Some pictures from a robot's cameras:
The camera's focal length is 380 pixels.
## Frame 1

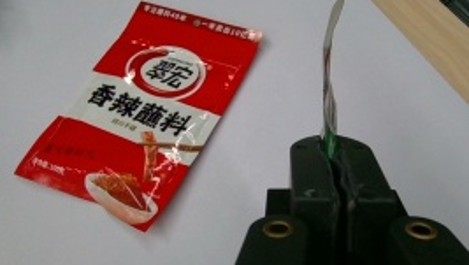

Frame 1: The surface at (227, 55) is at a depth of 40.5 cm.
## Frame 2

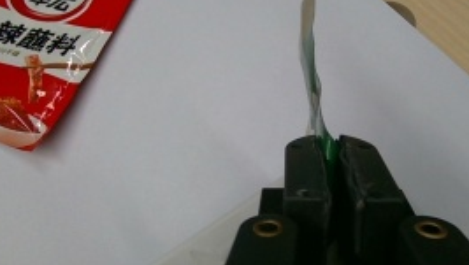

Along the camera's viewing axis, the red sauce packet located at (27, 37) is 37.4 cm out.
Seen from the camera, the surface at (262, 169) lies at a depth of 29.3 cm.
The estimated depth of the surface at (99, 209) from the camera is 30.1 cm.
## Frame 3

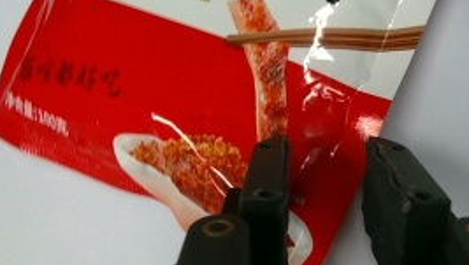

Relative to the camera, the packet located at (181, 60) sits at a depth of 12.7 cm.
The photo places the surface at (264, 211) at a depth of 7.0 cm.
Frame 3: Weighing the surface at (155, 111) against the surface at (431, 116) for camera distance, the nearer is the surface at (431, 116).
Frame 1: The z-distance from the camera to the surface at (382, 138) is 34.3 cm.
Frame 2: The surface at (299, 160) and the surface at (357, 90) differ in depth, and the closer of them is the surface at (299, 160).
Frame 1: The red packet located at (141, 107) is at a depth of 39.0 cm.
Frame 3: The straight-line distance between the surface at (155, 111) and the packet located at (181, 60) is 1.8 cm.
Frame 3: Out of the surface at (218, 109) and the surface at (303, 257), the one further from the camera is the surface at (218, 109).
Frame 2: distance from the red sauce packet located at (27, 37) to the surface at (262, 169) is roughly 24.9 cm
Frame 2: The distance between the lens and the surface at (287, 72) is 32.4 cm.
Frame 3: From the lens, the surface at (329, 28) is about 10.8 cm away.
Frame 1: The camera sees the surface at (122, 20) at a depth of 46.4 cm.
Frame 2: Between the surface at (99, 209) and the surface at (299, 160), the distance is 24.4 cm.
